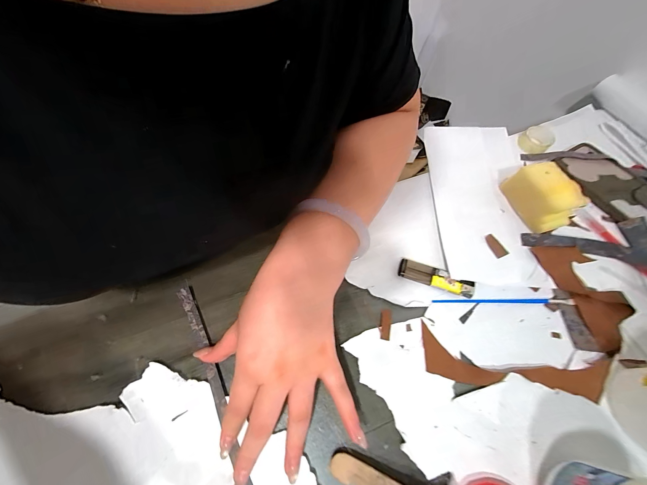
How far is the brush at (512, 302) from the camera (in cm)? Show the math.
Edges: (432, 300), (574, 302)
Physical span parallel to the image plane ≈ 15.3 cm
Apparent span = √((574 - 432)² + (302 - 300)²) = 142 px
Focal length ≈ 270 px
Depth = focal length × physical span / apparent span = 270 × 15.3 / 142 = 29.1 cm
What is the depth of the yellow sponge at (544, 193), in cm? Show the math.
Edges: (523, 165), (566, 225)
Physical span parallel to the image plane ≈ 8.9 cm
Apparent span = √((566 - 523)² + (225 - 165)²) = 74 px
Depth = focal length × physical span / apparent span = 270 × 8.9 / 74 = 32.5 cm
